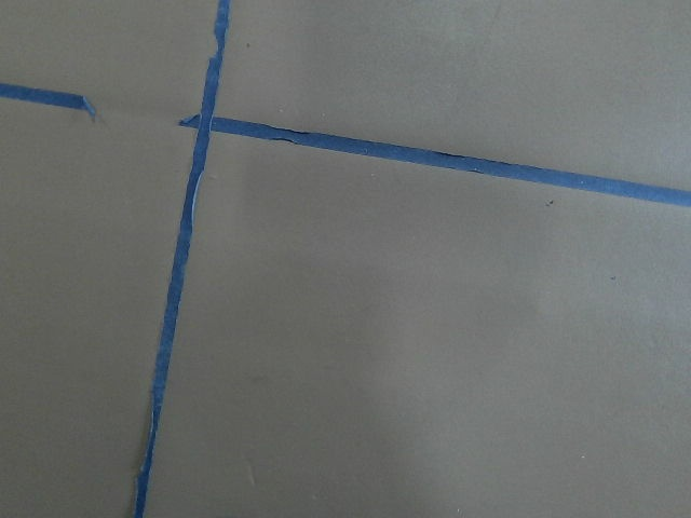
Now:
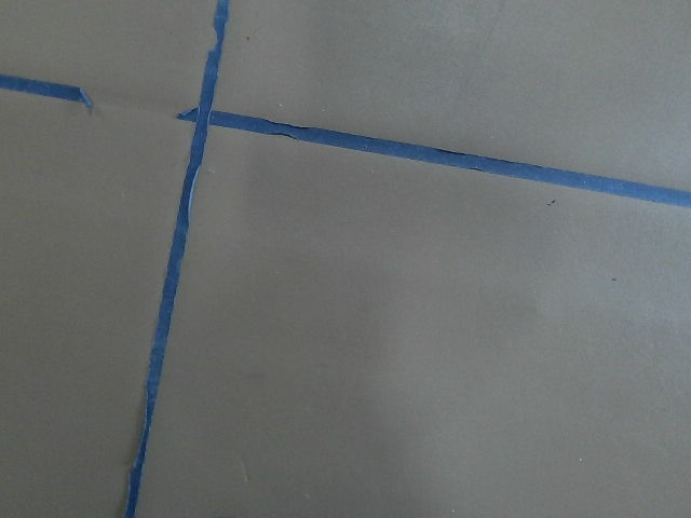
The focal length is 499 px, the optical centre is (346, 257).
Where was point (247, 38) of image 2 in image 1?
[248, 45]
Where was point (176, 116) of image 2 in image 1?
[178, 122]
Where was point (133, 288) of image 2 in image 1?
[138, 294]
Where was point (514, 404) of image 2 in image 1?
[516, 402]
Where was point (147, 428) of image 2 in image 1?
[153, 433]
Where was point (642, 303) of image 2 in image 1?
[641, 301]
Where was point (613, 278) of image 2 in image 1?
[612, 277]
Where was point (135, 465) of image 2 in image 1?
[142, 469]
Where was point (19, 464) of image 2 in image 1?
[27, 470]
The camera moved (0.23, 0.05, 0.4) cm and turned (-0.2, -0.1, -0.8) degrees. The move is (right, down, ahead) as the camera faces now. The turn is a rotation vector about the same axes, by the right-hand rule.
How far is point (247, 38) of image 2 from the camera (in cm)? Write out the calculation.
Same point in image 1: (248, 45)
Lens distortion: small
With the camera's turn undone = (248, 45) rotated by (0.2, 0.1, 0.8) degrees = (252, 42)
Shift in x = 252 - 247 = 5 px, too small to triangulate
Depth ~ 34.2 cm
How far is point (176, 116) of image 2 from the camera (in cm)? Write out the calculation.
Same point in image 1: (178, 122)
Lens distortion: small
With the camera's turn undone = (178, 122) rotated by (0.2, 0.1, 0.8) degrees = (181, 118)
Shift in x = 181 - 176 = 5 px, too small to triangulate
Depth ~ 34.6 cm
